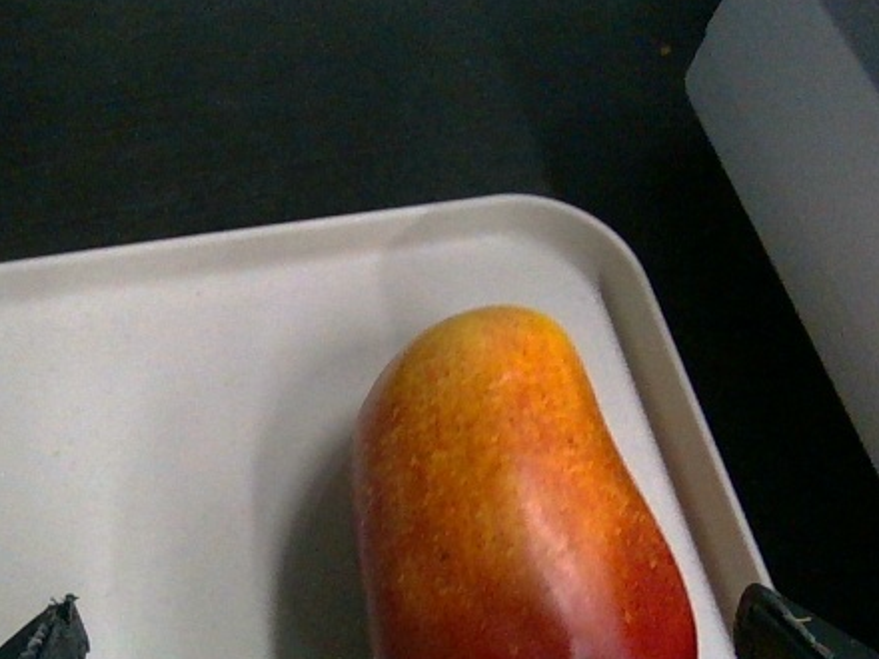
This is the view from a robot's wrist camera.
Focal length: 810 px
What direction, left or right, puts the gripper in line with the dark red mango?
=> Right
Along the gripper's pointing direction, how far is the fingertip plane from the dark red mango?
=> Roughly 0.9 in
